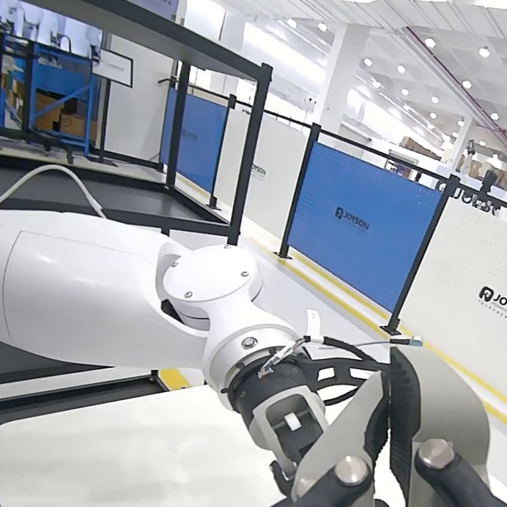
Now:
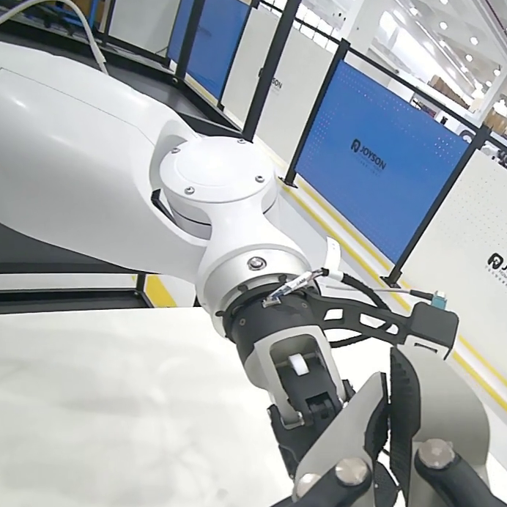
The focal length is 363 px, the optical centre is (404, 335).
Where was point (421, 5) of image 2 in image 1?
[382, 77]
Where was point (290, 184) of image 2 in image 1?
[285, 256]
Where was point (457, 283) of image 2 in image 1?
[454, 321]
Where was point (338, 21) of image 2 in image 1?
[310, 105]
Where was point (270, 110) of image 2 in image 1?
[257, 195]
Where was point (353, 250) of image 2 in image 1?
[350, 306]
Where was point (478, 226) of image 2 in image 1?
[465, 265]
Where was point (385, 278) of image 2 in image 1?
[385, 326]
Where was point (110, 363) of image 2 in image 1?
[132, 453]
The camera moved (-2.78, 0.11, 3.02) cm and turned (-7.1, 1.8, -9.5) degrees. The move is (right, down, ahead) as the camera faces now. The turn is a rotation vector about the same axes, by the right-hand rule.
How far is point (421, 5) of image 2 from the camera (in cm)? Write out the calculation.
Same point in image 1: (382, 77)
Lens distortion: too large to triangulate
Estimated depth ≈ 392.4 cm
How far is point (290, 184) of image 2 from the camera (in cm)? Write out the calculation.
Same point in image 1: (285, 256)
Lens distortion: small
With the camera's turn undone = (285, 256) rotated by (7.1, -1.8, 9.5) degrees = (287, 186)
Parallax in x = 287 - 290 = -3 px, too small to triangulate
Estimated depth ≈ 179.9 cm
